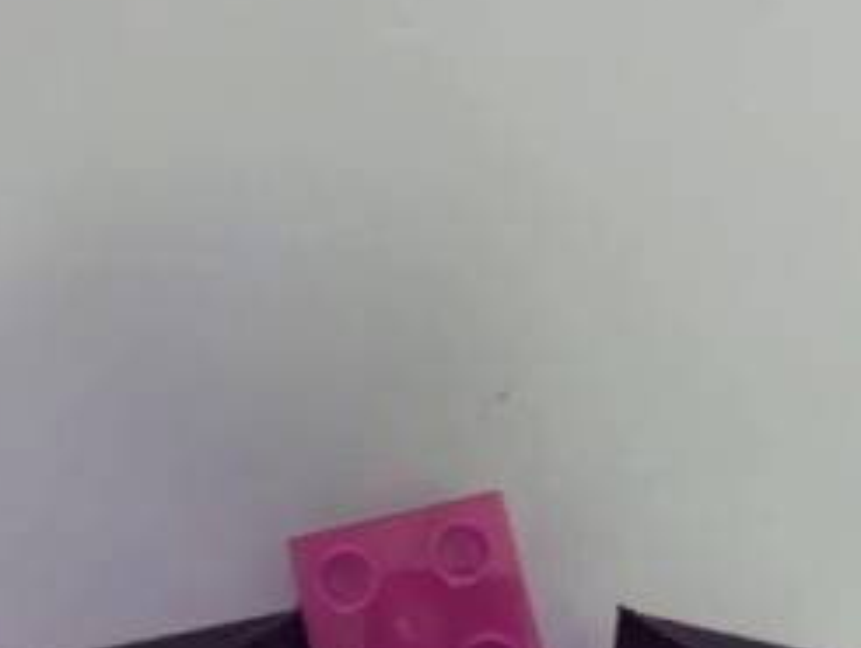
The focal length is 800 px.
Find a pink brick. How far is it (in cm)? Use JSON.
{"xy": [407, 579], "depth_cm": 11.2}
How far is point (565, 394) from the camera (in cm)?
13.9
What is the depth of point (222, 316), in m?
0.14
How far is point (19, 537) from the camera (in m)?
0.13
